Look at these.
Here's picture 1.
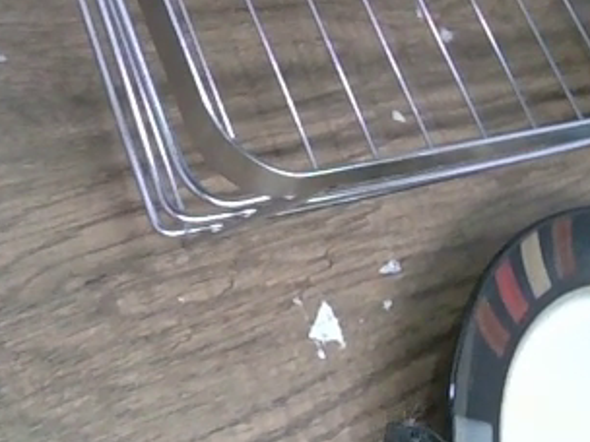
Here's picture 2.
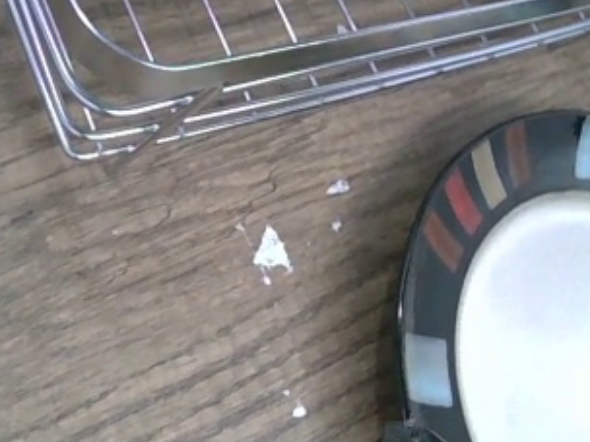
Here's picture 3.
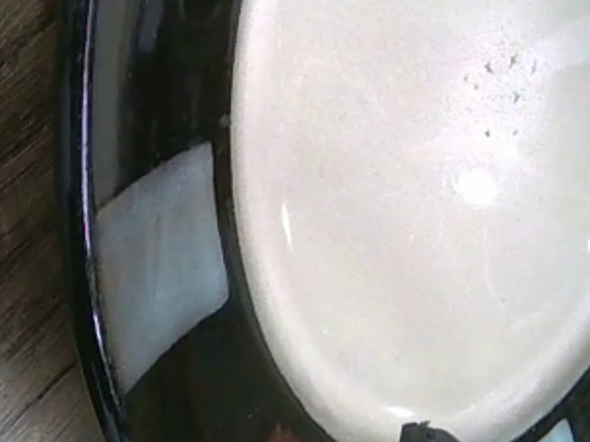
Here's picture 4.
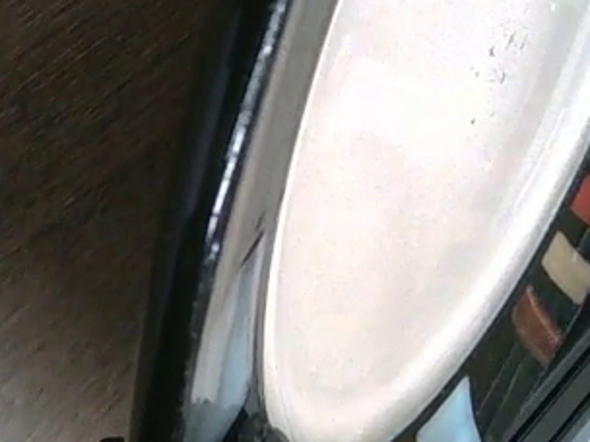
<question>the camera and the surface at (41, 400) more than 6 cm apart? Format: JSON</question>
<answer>{"answer": true}</answer>
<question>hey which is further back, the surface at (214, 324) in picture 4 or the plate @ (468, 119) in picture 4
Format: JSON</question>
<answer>{"answer": "plate @ (468, 119) in picture 4"}</answer>
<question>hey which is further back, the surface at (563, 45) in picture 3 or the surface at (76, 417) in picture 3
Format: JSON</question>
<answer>{"answer": "surface at (563, 45) in picture 3"}</answer>
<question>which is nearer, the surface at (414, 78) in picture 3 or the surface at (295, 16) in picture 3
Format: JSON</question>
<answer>{"answer": "surface at (295, 16) in picture 3"}</answer>
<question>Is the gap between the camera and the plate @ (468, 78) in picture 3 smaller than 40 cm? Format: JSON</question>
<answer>{"answer": true}</answer>
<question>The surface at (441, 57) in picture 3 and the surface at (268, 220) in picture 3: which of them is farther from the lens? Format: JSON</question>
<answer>{"answer": "surface at (441, 57) in picture 3"}</answer>
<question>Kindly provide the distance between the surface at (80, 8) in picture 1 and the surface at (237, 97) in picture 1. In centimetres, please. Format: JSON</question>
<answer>{"answer_cm": 7.6}</answer>
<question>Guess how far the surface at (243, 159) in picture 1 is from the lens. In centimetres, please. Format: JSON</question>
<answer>{"answer_cm": 17.9}</answer>
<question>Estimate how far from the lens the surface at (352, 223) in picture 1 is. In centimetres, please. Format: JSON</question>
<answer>{"answer_cm": 32.6}</answer>
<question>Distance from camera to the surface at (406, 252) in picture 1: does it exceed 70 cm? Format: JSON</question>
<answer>{"answer": false}</answer>
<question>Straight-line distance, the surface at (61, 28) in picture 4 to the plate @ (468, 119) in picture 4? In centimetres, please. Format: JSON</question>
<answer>{"answer_cm": 8.0}</answer>
